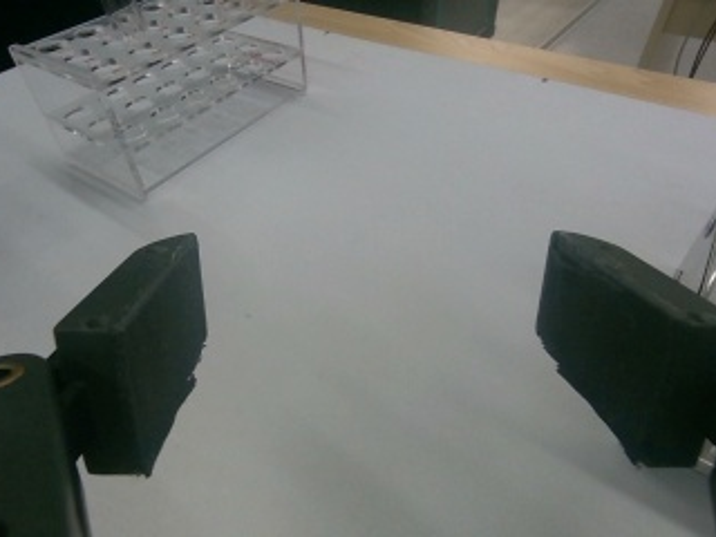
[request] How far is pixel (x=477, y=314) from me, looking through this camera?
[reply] approximately 8.4 in
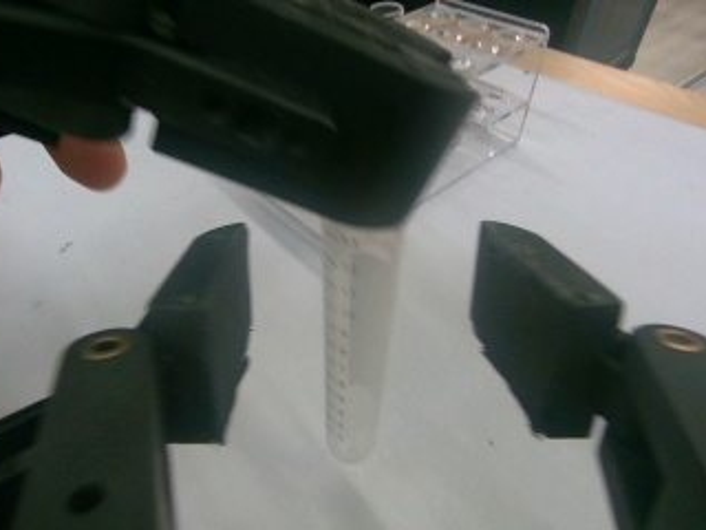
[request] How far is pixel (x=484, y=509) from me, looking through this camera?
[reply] approximately 6.4 in
